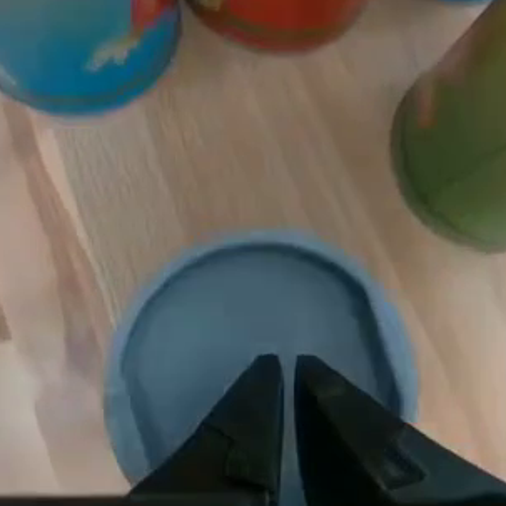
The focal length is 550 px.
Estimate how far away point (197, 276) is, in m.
0.113
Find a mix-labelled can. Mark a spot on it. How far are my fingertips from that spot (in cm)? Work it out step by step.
Where the fingertips would meet: at (300, 386), depth ≈ 10.9 cm
Mix-labelled can: at (281, 22), depth ≈ 16.3 cm
Ahead = object depth - fingertip depth = 16.3 - 10.9 = 5.4 cm
Right of the fingertips ≈ 0.0 cm
Down from the fingertips ≈ -10.0 cm
Distance = √(ahead² + right² + down²) = √(5.4² + 0.0² + (-10.0)²) = 11.4 cm
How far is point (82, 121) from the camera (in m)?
0.170
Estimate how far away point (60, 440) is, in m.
0.296
